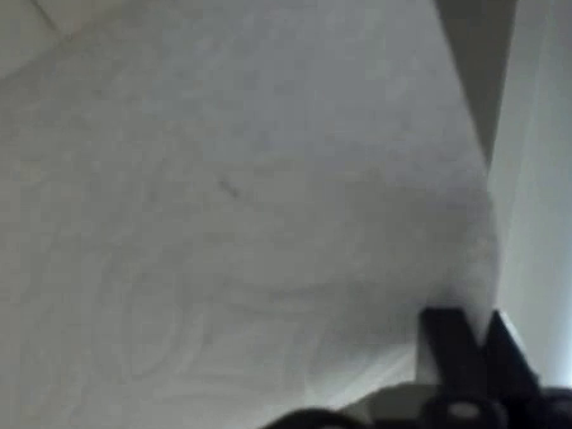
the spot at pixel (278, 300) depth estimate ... 0.16 m
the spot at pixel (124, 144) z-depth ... 0.16 m
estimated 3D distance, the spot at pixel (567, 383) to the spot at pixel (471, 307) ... 0.33 m
